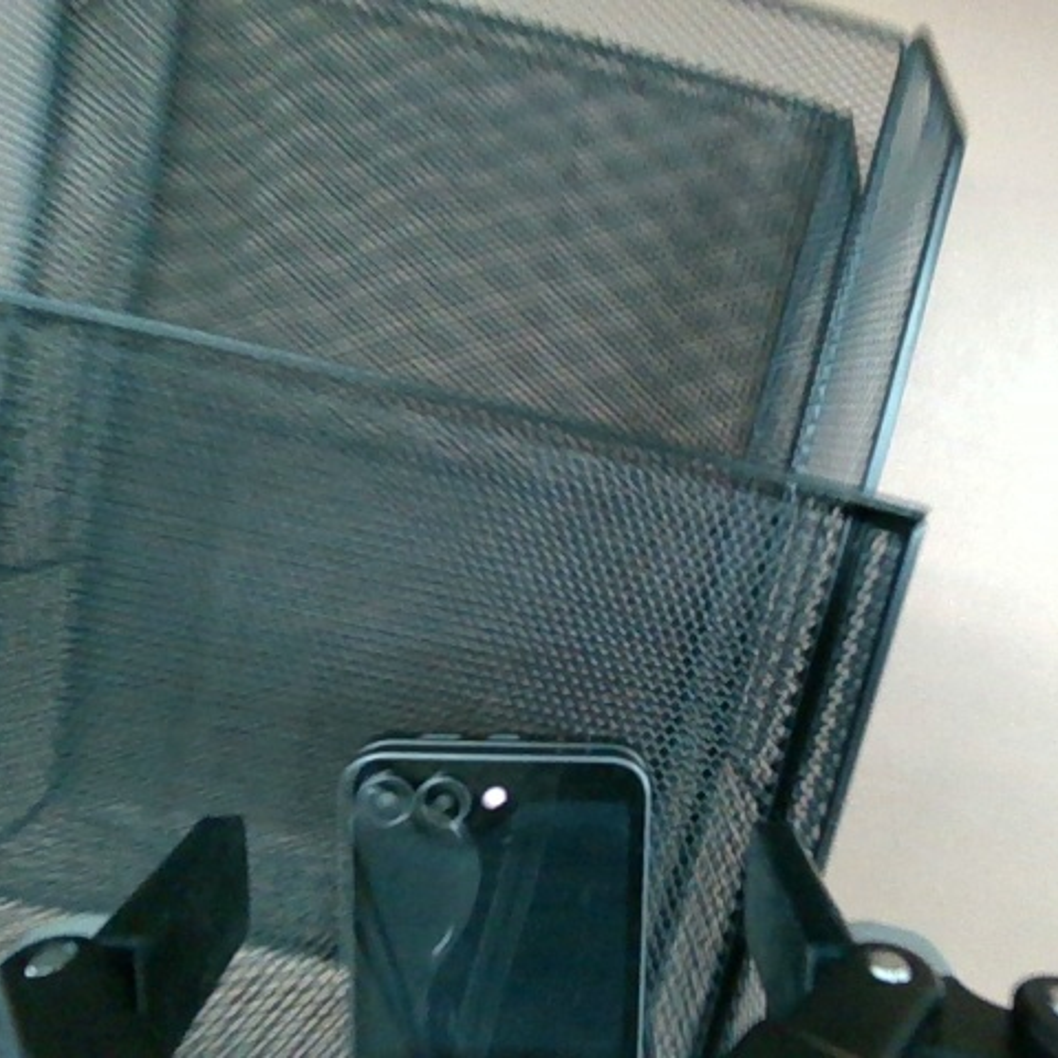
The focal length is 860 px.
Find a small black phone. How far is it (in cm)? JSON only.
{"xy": [494, 895], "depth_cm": 19.9}
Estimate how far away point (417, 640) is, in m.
0.333
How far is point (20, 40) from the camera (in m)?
0.298
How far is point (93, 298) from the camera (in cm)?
29.7
